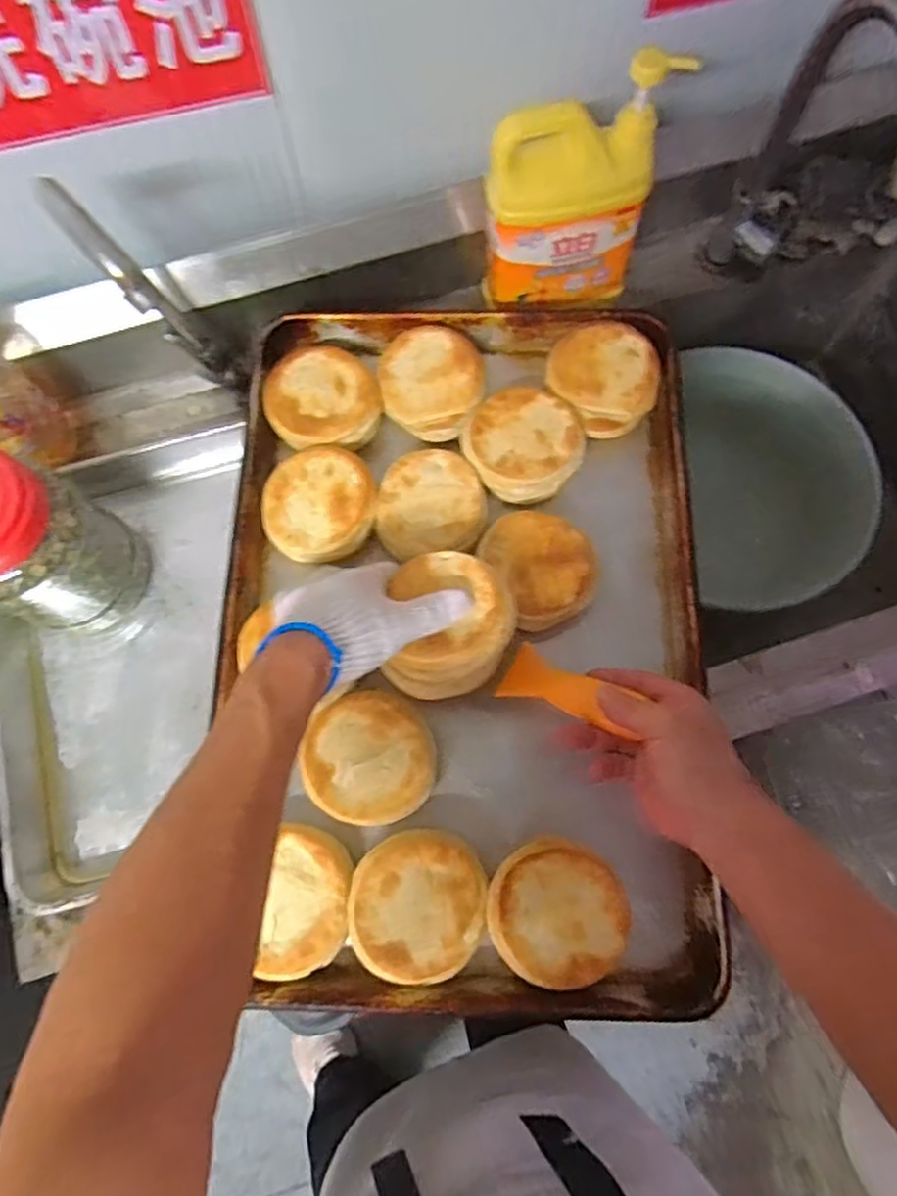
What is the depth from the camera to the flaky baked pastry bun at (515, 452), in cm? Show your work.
Edges: (482, 401), (565, 484)
Actual span parallel to the image plane ≈ 10.8 cm
Span in the image = √((565 − 482)² + (484 − 401)²) = 117 px
Focal length ≈ 660 px
Distance from the camera = focal length × actual span ÷ span in the image = 660 × 10.8 ÷ 117 = 60.9 cm
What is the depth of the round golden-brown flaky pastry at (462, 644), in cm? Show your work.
Edges: (446, 551), (446, 699)
Actual span parallel to the image plane ≈ 11.7 cm
Span in the image = 699 − 551 = 148 px
Distance from the camera = focal length × actual span ÷ span in the image = 660 × 11.7 ÷ 148 = 52.2 cm
